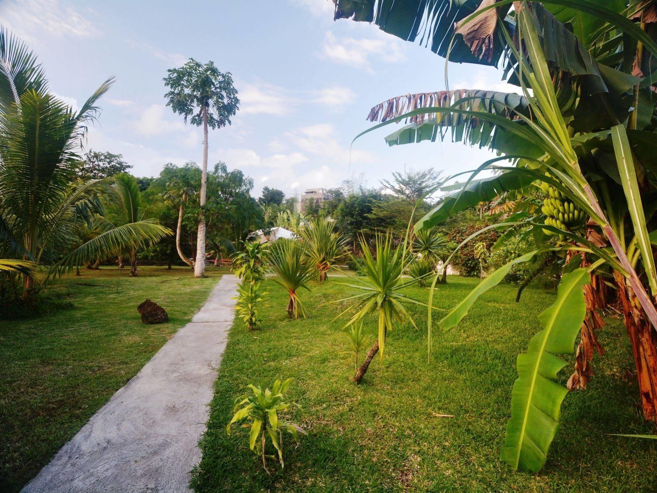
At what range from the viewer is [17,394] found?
2828mm

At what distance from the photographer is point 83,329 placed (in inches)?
202

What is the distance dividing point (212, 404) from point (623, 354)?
4578 millimetres

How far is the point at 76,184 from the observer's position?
7.52 metres

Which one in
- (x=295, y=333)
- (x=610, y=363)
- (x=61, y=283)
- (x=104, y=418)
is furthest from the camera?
(x=61, y=283)

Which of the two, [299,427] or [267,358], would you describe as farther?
[267,358]

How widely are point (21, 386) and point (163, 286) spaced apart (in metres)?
8.14

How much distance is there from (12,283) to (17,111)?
3.12 meters

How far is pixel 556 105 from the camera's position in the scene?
1236 mm

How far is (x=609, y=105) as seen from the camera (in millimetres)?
2063

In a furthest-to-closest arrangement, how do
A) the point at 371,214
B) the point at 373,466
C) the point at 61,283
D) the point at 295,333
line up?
the point at 371,214, the point at 61,283, the point at 295,333, the point at 373,466

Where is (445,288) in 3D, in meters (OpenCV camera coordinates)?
(3.08, 1.11, 8.13)

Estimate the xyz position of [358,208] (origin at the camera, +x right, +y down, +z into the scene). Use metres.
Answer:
(2.39, -2.96, 24.39)

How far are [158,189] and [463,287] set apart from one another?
15.8m

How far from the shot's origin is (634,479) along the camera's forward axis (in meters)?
1.83

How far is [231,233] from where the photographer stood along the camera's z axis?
710 inches

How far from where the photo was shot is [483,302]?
20.7 feet

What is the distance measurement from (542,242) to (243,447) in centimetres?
358

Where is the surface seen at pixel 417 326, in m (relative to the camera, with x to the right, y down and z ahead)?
(1.45, 1.29, 4.99)

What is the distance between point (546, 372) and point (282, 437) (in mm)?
1754

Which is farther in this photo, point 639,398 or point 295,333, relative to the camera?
point 295,333

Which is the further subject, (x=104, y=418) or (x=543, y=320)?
(x=104, y=418)

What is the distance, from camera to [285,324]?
580 centimetres
